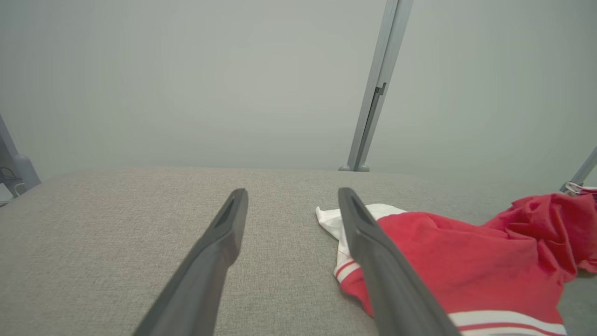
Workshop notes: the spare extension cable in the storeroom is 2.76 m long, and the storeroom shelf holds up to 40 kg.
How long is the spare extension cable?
2.76 m
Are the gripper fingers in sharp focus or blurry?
Slightly blurry
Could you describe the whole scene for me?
Two dark gripper fingers reach over a speckled grey surface, with a crumpled piece of red and white fabric lying to the right. Behind it is a plain pale backdrop with metal frame posts.
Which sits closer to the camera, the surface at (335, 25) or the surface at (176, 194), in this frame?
Going with the surface at (176, 194).
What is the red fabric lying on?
The red fabric is lying on the speckled grey surface.
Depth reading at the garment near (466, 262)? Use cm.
It's about 19.8 cm away.
